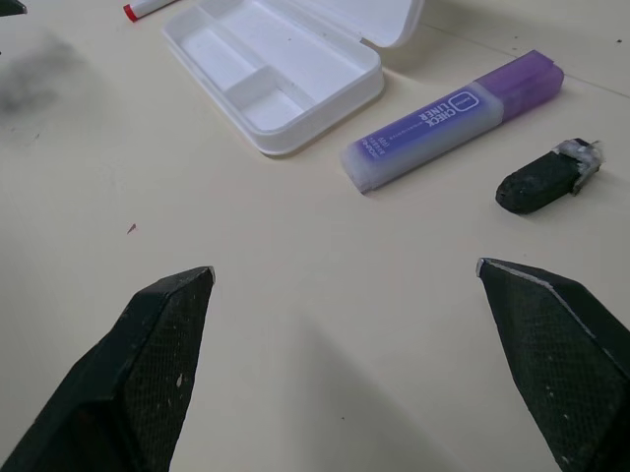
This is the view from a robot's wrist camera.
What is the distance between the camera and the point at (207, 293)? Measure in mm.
98 mm
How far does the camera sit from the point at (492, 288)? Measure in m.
0.095 m
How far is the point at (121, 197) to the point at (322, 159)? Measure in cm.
13.3 cm
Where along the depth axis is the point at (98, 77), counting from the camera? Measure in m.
0.349 m
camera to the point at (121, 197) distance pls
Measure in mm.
248 mm
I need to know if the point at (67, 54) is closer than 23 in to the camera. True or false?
true
